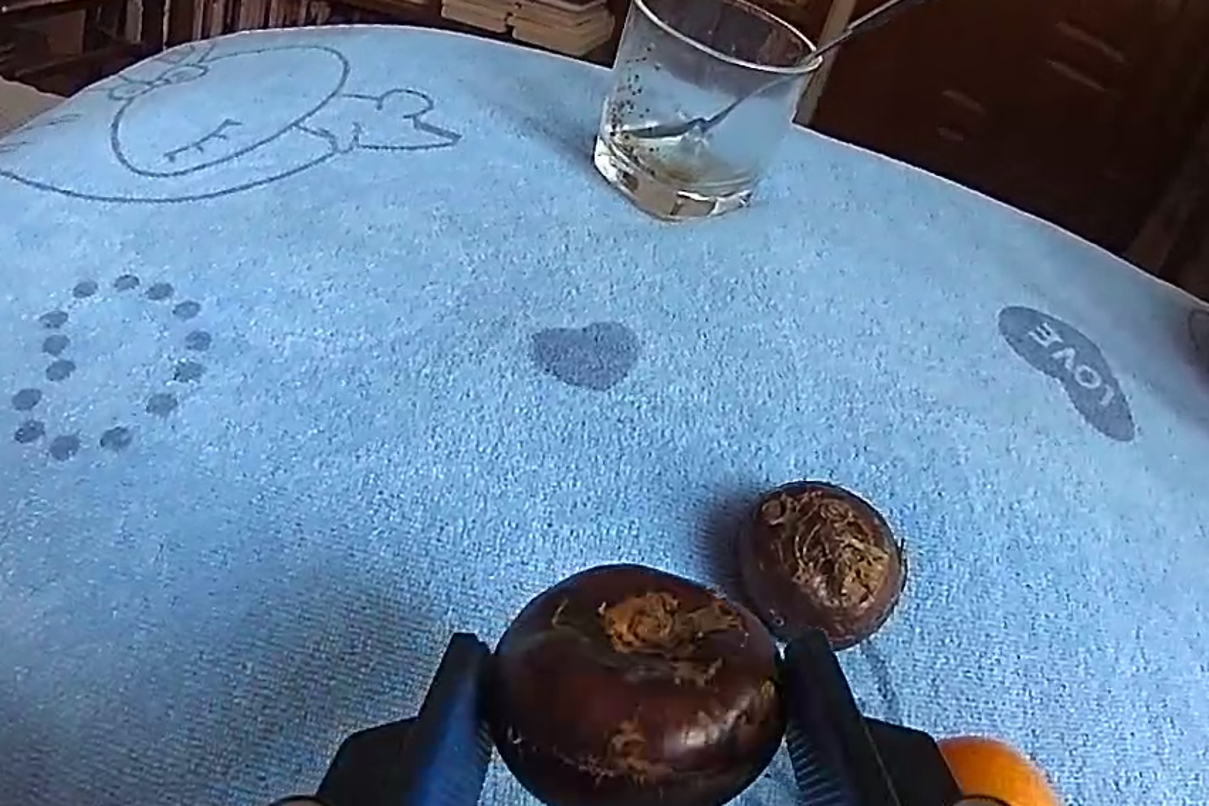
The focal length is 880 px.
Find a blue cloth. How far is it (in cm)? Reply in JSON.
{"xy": [131, 484], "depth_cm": 16.6}
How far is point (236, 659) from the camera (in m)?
0.149
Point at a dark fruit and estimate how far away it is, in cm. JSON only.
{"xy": [635, 708], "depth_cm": 10.2}
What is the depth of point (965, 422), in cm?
27.8
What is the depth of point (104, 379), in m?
0.182
